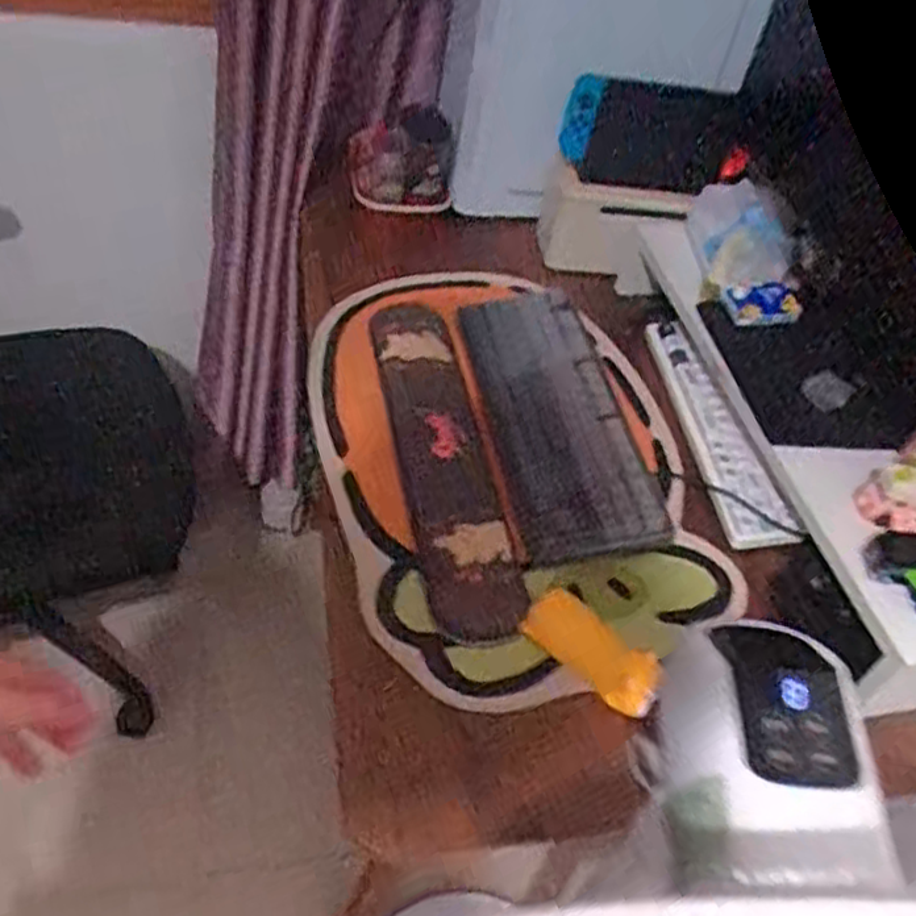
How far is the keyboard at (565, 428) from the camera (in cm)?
89.2
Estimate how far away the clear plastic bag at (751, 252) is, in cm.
95.6
